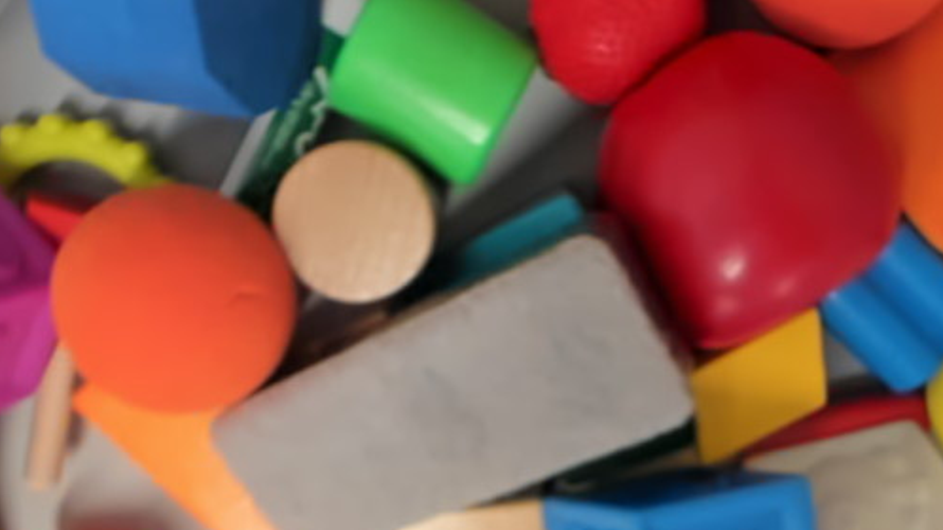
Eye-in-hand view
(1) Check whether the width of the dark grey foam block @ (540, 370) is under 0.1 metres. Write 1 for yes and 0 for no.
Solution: 1
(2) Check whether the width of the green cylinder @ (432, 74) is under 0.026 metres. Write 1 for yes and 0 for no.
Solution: 0
